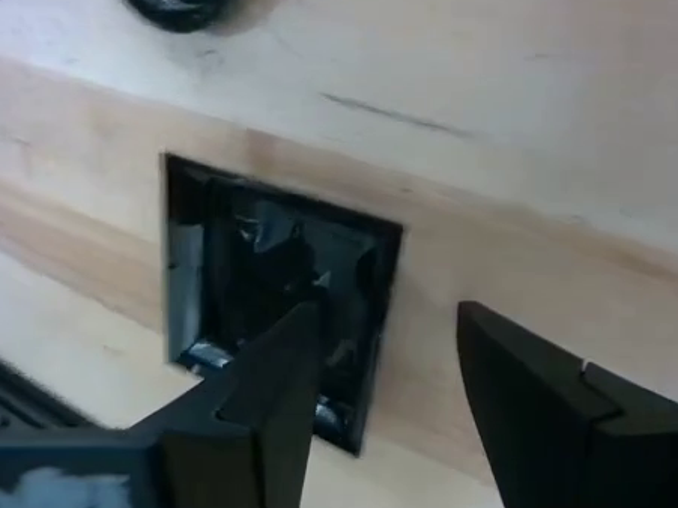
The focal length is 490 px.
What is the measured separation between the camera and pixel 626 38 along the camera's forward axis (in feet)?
0.25

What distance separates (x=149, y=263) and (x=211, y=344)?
0.109 ft

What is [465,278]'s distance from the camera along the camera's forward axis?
0.343 ft

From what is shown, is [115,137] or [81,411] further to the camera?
[81,411]

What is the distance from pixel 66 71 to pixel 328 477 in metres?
0.14

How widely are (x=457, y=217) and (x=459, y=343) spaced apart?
0.03 metres

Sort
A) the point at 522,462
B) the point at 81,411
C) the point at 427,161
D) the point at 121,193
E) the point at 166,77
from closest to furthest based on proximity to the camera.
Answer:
the point at 522,462 < the point at 427,161 < the point at 166,77 < the point at 121,193 < the point at 81,411

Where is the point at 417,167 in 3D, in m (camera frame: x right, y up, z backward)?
(0.016, 0.018, -0.101)

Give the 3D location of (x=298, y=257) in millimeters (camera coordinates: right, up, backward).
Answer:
(-10, -1, -122)

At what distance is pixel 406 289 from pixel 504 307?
0.02 meters

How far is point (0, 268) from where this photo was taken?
20.4 cm

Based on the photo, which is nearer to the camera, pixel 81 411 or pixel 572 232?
pixel 572 232

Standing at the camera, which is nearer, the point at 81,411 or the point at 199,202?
the point at 199,202

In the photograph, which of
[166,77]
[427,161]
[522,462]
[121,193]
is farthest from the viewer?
[121,193]

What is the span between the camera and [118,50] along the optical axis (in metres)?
0.13

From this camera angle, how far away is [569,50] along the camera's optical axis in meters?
0.08

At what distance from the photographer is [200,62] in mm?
119

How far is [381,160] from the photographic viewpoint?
10.5cm

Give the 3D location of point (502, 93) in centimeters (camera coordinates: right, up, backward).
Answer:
(3.0, 3.0, -8.8)

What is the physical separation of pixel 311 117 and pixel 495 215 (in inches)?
1.79

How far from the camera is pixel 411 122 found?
0.10m

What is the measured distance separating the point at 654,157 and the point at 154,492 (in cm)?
8.7

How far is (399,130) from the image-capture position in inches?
3.95
